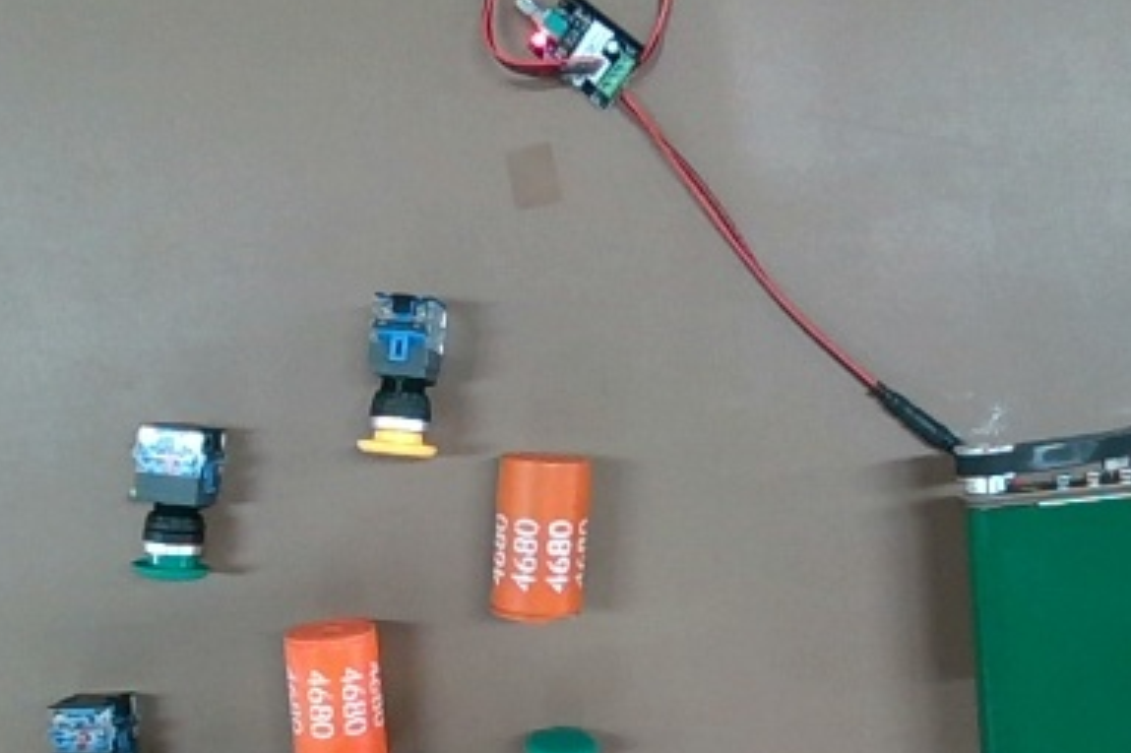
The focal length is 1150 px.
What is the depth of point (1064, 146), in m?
0.55
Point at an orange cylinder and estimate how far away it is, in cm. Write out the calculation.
Position in the image: (335, 689)
Opposite edges: (289, 711), (383, 702)
Apparent size = √((383 − 289)² + (711 − 702)²) = 94 px
Physical size ≈ 4.6 cm
Distance = focal length × physical size ÷ apparent size = 1150 × 4.6 ÷ 94 = 56.3 cm
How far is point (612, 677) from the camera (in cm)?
60.4
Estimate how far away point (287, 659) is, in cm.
57.3
